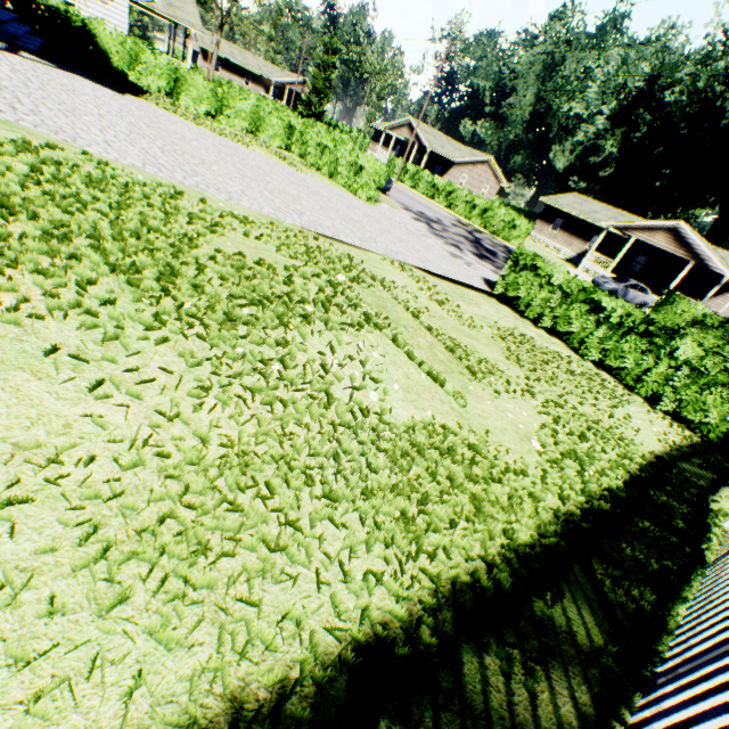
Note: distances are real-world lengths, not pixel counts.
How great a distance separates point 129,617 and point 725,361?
11526 mm

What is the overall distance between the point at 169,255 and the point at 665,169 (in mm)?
59456

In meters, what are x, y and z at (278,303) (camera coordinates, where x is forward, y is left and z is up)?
(3.20, 0.76, 0.54)

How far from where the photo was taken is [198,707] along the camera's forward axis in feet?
4.38

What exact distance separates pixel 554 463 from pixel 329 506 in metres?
3.18

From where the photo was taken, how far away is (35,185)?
3176mm

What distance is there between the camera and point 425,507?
2518 mm

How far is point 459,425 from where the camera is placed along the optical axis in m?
3.88

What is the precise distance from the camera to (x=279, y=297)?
3299 mm

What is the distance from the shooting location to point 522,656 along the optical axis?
2.03 metres

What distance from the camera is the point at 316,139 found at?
22.4 m

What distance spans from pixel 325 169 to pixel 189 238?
20.5 metres

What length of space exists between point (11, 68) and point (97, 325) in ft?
33.9

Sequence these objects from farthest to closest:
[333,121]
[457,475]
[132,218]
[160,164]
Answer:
[333,121] > [160,164] > [132,218] > [457,475]

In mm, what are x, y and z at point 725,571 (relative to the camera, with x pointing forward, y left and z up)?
(3215, -3180, -1823)

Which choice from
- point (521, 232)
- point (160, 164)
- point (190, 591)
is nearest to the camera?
point (190, 591)

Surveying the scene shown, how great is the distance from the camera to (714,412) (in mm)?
8531

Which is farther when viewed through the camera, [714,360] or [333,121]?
[333,121]

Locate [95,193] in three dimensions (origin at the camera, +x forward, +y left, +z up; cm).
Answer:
(356, 263, 167)

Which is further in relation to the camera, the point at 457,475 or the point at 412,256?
the point at 412,256

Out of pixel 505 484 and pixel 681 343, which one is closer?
pixel 505 484

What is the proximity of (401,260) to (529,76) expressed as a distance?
3525 inches

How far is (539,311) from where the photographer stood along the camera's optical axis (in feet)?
41.3
